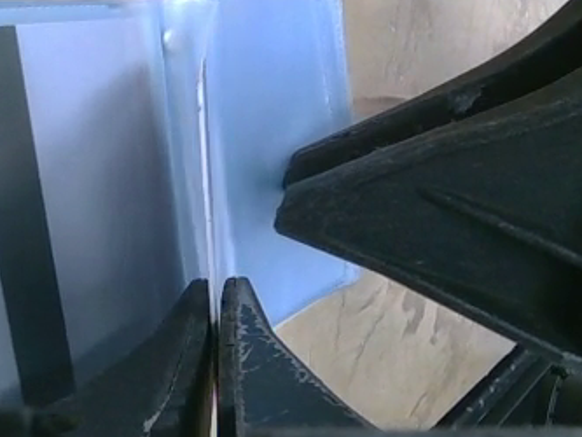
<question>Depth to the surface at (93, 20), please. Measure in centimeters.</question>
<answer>About 14.2 cm</answer>
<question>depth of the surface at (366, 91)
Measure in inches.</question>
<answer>About 9.8 in</answer>
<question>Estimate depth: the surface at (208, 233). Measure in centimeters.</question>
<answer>About 17.7 cm</answer>
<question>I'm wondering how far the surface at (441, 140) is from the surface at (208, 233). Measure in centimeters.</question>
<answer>About 6.3 cm</answer>
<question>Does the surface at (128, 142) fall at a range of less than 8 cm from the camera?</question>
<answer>No</answer>
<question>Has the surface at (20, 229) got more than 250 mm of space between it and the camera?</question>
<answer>No</answer>
